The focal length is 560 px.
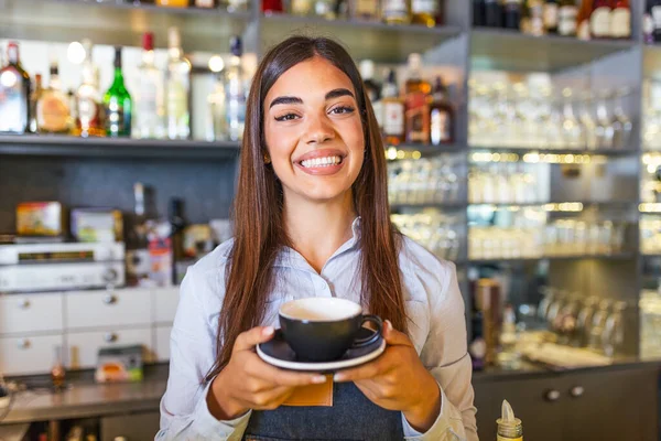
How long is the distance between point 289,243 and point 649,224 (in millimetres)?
1937

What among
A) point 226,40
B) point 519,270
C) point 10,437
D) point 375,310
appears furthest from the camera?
point 519,270

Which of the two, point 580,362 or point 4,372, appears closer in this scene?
point 4,372

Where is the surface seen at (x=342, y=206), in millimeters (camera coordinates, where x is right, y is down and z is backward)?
(22, -26, -1060)

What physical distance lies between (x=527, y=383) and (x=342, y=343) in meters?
1.58

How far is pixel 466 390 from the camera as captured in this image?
1014 millimetres

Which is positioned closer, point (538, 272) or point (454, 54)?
point (454, 54)

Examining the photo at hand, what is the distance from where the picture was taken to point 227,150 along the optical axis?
1936 millimetres

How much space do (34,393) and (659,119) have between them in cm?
260

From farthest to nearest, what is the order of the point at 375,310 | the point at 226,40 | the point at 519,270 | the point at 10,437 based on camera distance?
the point at 519,270 > the point at 226,40 > the point at 10,437 > the point at 375,310

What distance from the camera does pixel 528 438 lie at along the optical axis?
5.76 feet

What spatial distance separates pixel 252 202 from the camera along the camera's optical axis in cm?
102

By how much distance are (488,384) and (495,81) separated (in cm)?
134

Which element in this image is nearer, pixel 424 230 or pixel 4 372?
pixel 4 372

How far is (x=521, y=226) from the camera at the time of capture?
2.31m

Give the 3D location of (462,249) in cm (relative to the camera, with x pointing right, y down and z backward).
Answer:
(49, 11, -207)

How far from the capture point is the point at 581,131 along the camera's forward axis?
2342 millimetres

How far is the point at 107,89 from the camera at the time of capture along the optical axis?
1973 mm

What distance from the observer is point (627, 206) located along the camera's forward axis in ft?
7.54

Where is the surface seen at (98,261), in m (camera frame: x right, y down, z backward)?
(-0.76, 0.14, -1.84)

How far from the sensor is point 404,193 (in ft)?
6.85

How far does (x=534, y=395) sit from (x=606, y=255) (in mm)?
658

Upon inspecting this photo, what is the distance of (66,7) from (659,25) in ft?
7.34
